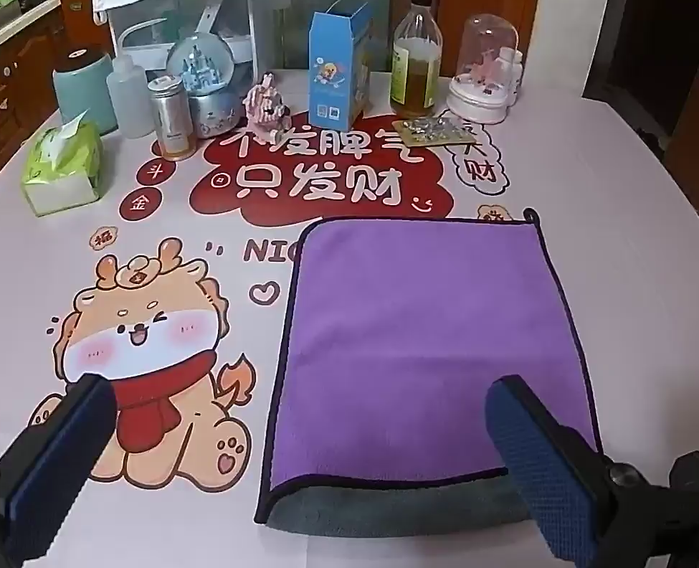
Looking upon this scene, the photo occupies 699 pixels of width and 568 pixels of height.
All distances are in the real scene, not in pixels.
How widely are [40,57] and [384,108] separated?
5.450 feet

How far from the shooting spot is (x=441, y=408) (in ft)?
1.177

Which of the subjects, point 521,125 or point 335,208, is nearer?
point 335,208

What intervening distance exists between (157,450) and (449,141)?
548 millimetres

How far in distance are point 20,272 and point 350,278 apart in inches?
15.39

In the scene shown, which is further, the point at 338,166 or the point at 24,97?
the point at 24,97

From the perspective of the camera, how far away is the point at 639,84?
8.185ft

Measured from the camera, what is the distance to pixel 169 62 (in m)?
0.510

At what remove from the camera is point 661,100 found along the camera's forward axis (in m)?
2.300

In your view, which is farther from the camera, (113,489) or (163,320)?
(163,320)

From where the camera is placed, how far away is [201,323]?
40.2 centimetres

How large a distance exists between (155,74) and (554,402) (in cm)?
67.1

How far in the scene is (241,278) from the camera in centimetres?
43.9

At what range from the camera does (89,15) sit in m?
0.665

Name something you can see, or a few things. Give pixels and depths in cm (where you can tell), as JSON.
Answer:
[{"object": "purple towel", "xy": [427, 341], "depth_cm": 40.0}, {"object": "grey under-layer", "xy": [392, 506], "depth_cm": 29.6}, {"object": "blue box", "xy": [338, 64], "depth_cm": 54.0}, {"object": "tissue pack", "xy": [62, 170], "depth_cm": 45.6}, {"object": "cartoon dragon", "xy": [149, 355], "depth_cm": 37.4}, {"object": "glass dome", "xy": [487, 69]}]

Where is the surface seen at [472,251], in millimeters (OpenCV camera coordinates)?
(137, -34, 476)

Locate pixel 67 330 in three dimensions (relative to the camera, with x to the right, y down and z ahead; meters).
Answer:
(-0.283, 0.052, 0.379)

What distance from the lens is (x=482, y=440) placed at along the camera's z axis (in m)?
0.340
